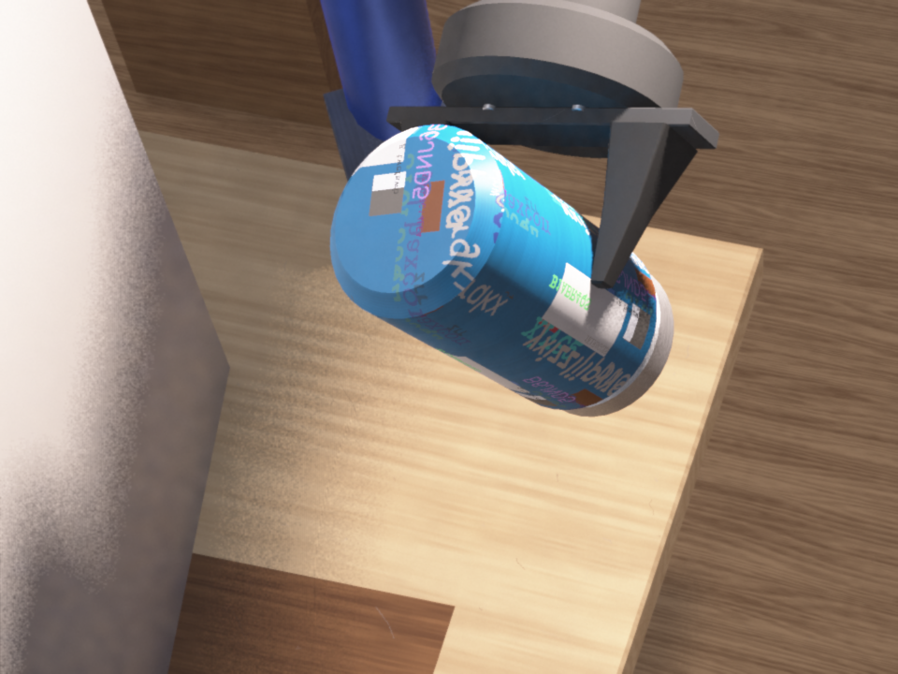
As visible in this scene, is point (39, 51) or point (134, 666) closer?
point (39, 51)

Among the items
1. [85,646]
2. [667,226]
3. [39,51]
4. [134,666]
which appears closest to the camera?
[39,51]

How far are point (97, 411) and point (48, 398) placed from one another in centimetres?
6.0

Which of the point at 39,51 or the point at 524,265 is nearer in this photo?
the point at 524,265

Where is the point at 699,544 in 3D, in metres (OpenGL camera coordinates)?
(0.261, -0.216, -2.042)

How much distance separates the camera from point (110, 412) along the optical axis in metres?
0.893

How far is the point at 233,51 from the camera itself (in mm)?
2399

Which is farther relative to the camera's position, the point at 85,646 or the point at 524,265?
the point at 85,646

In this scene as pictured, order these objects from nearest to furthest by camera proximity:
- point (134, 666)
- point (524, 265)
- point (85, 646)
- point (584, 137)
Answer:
1. point (524, 265)
2. point (584, 137)
3. point (85, 646)
4. point (134, 666)

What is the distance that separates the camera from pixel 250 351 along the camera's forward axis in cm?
108.9

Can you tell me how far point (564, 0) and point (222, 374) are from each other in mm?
488

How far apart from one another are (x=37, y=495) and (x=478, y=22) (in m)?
0.308

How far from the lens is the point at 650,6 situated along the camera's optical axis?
2510 millimetres

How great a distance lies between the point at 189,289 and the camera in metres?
1.010

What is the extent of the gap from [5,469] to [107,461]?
0.387 feet

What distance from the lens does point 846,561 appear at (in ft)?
6.586

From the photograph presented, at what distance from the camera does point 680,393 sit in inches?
40.71

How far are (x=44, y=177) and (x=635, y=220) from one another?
0.305 m

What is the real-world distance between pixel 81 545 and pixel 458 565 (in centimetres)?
21.5

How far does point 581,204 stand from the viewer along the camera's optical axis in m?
2.333

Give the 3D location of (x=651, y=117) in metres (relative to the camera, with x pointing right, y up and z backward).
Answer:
(0.063, 0.068, -0.607)

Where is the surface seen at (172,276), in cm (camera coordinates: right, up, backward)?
(-13.9, 3.0, -98.2)

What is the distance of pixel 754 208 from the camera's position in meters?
2.294
